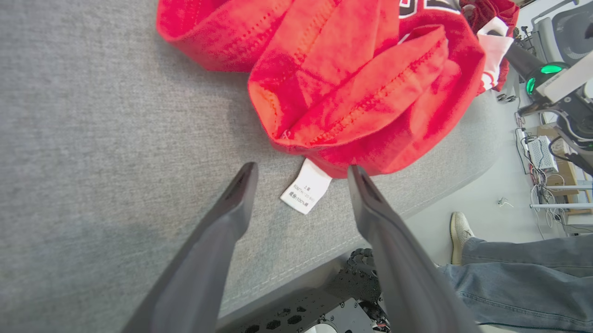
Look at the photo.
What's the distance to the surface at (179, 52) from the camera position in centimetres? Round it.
11 cm
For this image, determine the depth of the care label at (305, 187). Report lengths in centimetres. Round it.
15 cm
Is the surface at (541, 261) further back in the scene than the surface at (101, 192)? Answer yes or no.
yes
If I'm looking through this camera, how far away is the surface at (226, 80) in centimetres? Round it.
12 cm
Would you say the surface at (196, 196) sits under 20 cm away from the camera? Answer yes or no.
yes
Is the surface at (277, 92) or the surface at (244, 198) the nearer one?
the surface at (244, 198)
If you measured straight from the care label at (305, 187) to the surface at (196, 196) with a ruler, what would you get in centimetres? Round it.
7 cm
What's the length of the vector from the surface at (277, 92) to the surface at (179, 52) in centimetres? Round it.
5 cm
